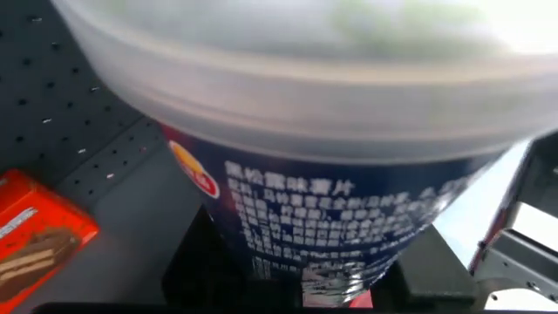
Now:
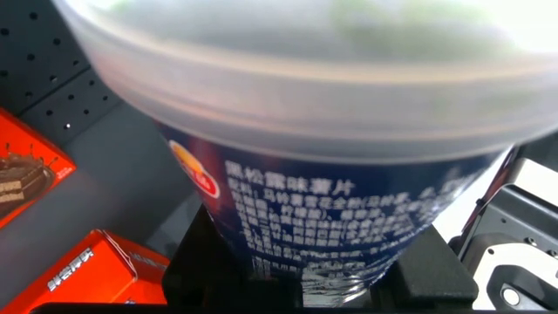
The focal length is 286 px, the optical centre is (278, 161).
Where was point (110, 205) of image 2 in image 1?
[132, 268]
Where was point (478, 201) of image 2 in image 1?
[479, 243]
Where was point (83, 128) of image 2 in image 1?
[106, 190]
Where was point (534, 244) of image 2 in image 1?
[536, 289]
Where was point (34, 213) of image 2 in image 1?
[62, 276]
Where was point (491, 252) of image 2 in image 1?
[494, 298]
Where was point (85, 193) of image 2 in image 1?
[109, 256]
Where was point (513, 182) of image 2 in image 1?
[512, 227]
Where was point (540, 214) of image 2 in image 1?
[541, 258]
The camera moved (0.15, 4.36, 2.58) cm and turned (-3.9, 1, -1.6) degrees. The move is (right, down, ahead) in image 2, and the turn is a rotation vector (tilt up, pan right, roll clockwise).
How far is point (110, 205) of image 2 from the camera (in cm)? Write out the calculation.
Same point in image 1: (132, 268)
Lens distortion: small
Without the rotation = (132, 268) rotated by (3.9, -1, 1.6) degrees = (126, 243)
Shift in y = 243 − 205 = 38 px
Pixels from centre = 243 − 161 = 82 px
Depth = (focal length × move down − pixels from centre × move ahead) ÷ shift = (286 × 4.36 − 82 × 2.58) ÷ 38 = (1246.96 − 211.56) ÷ 38 = 1035.4 ÷ 38 = 27.2 cm
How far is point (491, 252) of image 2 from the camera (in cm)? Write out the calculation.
Same point in image 1: (494, 298)
Lens distortion: small
Without the rotation = (494, 298) rotated by (3.9, -1, 1.6) degrees = (477, 279)
Shift in y = 279 − 252 = 27 px
Pixels from centre = 279 − 161 = 118 px
Depth = (focal length × move down − pixels from centre × move ahead) ÷ shift = (286 × 4.36 − 118 × 2.58) ÷ 27 = (1246.96 − 304.44) ÷ 27 = 942.52 ÷ 27 = 34.9 cm
